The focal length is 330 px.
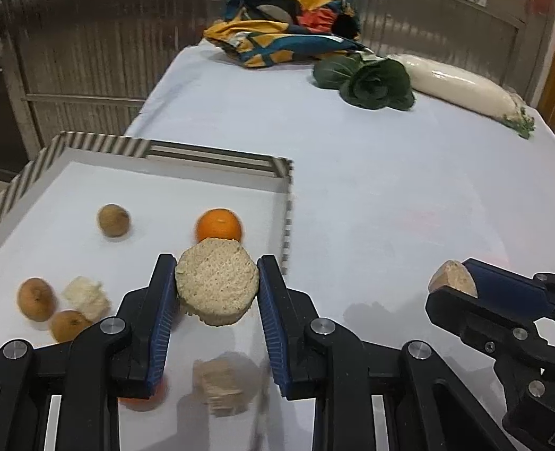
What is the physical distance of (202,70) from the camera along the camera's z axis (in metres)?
0.47

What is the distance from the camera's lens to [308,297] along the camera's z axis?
10.1cm

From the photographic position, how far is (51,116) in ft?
2.81

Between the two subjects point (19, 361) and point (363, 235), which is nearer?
point (19, 361)

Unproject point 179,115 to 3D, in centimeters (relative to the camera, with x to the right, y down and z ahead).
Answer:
(-11.7, -13.3, 36.6)

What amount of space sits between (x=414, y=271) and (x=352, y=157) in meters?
0.15

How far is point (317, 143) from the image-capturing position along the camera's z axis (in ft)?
1.18

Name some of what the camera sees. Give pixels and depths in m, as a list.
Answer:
- pale chunk (84, 296): 0.161 m
- tan block (221, 384): 0.148 m
- pale grainy round slice (218, 289): 0.105 m
- long white radish (458, 92): 0.502 m
- dark green leafy vegetable (375, 83): 0.462 m
- brown round fruit (114, 220): 0.216 m

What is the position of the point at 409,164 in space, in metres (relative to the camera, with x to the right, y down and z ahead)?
(0.158, -0.067, 0.358)

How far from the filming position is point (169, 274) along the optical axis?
10.3 cm

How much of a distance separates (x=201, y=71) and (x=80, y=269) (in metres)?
0.39

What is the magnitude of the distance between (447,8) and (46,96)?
1181 millimetres

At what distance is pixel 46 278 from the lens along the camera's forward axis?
0.19 metres

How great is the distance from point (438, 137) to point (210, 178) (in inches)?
13.16

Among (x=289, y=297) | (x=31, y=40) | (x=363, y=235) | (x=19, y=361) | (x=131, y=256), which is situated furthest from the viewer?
(x=31, y=40)

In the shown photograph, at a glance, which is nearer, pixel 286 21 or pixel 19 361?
pixel 19 361

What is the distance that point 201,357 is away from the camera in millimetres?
180

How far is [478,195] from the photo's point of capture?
1.116ft
